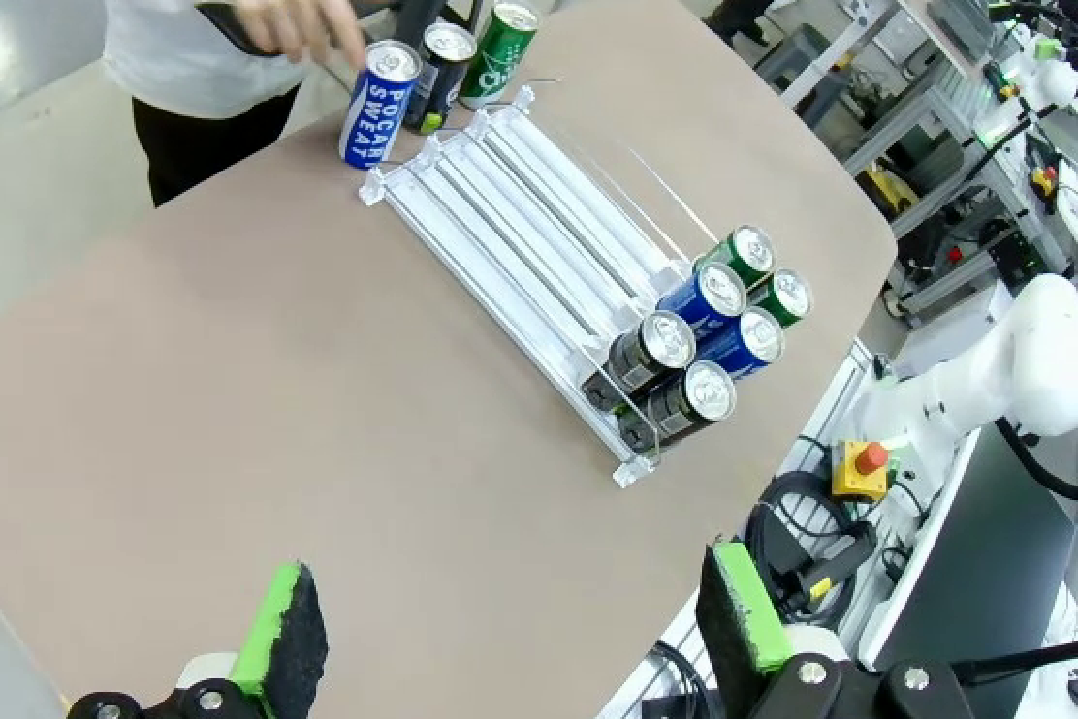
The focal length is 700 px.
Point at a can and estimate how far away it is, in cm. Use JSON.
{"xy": [382, 92], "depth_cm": 57.8}
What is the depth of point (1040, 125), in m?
1.656
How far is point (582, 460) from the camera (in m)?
0.637
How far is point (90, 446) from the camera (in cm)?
50.6
